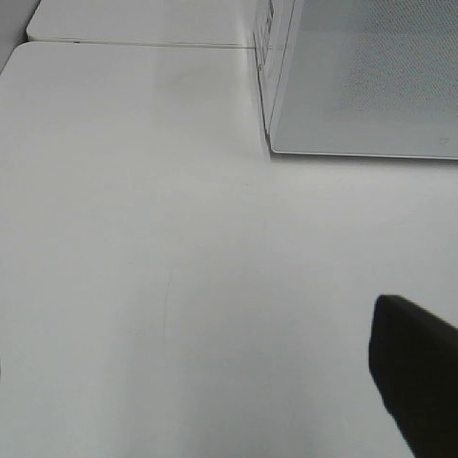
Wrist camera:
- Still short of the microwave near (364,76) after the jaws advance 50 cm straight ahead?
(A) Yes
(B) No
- B
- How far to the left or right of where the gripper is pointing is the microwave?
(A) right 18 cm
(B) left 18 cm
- A
